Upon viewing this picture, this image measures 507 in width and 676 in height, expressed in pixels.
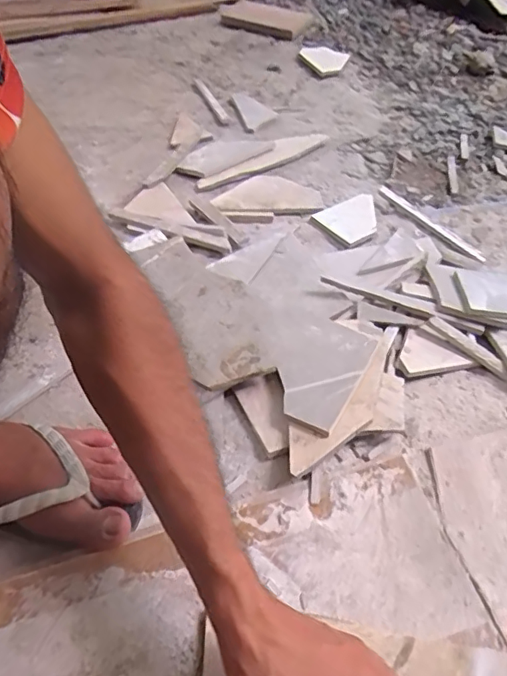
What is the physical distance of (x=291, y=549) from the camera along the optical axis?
466 mm

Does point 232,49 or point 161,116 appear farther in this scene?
point 232,49

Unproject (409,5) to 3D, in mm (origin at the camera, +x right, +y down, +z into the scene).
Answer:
(391, -831, 1335)

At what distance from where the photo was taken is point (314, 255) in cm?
71.5

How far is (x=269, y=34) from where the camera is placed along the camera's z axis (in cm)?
122.6

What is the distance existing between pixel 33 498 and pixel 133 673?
160 millimetres

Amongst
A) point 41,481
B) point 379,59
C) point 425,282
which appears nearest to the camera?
point 41,481

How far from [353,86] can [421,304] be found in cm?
65.1

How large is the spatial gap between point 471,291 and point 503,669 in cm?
40.0

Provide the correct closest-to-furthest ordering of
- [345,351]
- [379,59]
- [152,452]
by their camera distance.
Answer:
[152,452], [345,351], [379,59]

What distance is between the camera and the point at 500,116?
1.056 metres

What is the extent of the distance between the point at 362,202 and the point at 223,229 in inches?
9.13

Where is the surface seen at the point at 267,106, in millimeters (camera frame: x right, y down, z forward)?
(27, -441, 1017)

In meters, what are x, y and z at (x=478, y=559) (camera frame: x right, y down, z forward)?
(0.195, 0.193, 0.463)

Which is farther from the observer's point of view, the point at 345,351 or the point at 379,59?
the point at 379,59

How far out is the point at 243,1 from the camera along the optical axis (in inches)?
52.44

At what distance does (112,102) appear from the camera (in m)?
1.041

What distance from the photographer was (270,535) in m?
0.474

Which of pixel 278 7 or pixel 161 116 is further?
pixel 278 7

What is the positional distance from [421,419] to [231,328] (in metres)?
0.226

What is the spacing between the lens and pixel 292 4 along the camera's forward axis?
52.05 inches

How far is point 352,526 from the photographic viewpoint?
47.9 centimetres

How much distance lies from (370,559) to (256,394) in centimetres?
19.8
